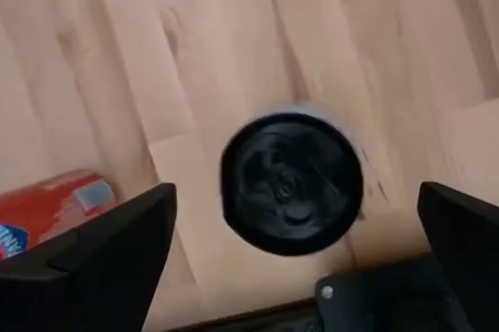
**How wide does the black lid at column 291, row 174 measure (centimeters)? Roughly is fine. Number only.**
5

**Estimate the true distance between the can at column 23, row 216 and the black lid at column 291, row 174. Report lengths in centimeters. Roughly is fine. Number only.**
18

